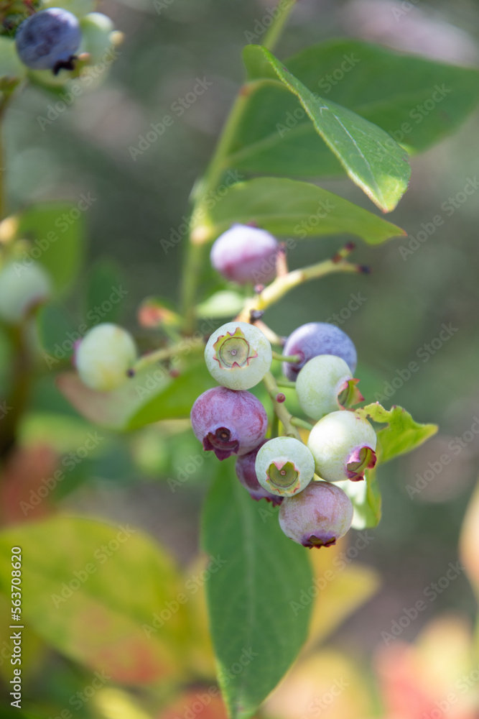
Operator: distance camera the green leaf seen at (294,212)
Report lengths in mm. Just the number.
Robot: 184
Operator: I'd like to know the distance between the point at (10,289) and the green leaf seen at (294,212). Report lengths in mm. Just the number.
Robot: 70
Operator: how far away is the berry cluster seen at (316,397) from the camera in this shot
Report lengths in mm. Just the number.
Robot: 153
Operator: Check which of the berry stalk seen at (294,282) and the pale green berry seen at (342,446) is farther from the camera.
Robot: berry stalk
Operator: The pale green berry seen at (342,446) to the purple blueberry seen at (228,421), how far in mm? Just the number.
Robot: 18
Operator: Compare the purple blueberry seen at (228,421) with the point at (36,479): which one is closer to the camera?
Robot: purple blueberry seen at (228,421)
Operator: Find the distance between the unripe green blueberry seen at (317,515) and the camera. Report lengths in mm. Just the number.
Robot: 144
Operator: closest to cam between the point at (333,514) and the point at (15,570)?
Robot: point at (333,514)
